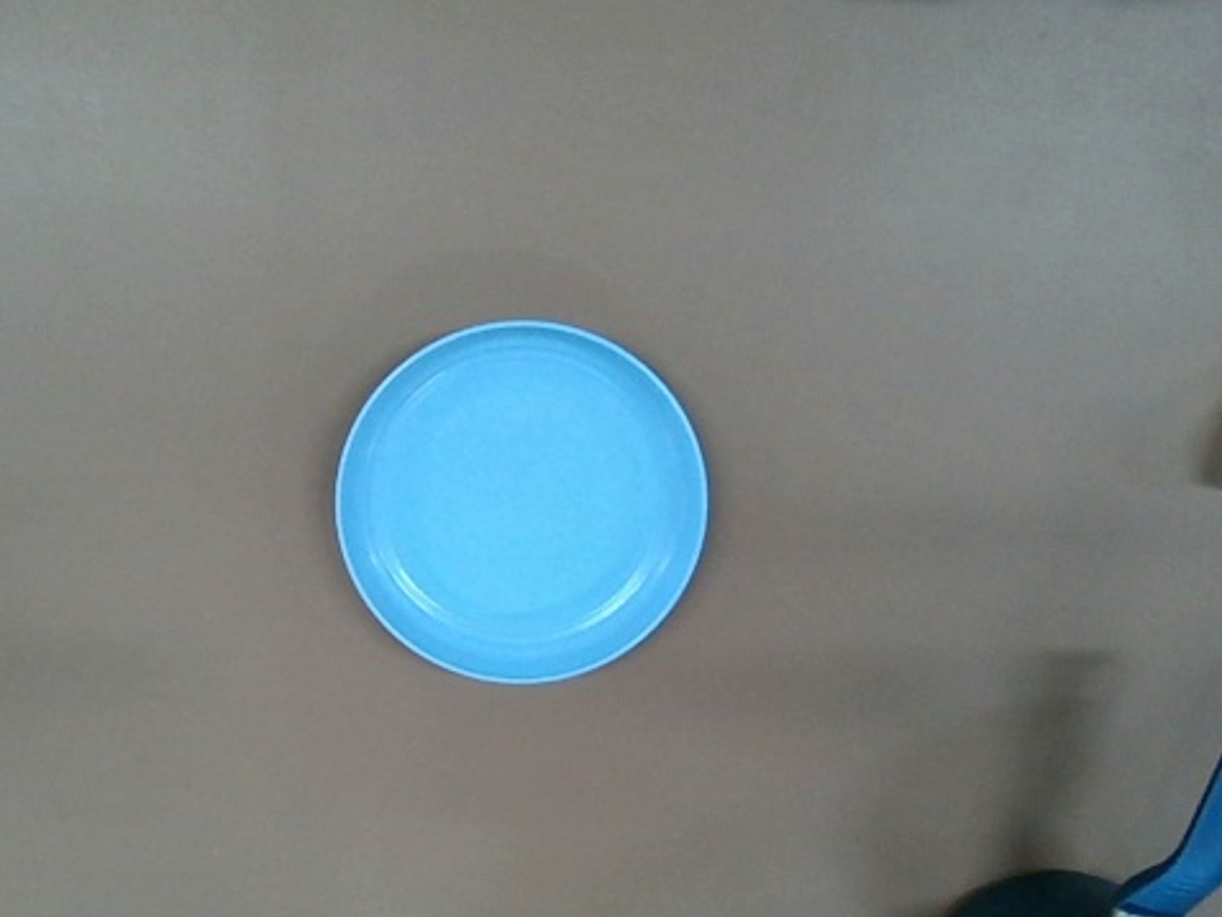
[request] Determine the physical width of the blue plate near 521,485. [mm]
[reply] 199mm
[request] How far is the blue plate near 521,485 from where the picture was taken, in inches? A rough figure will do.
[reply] 21in
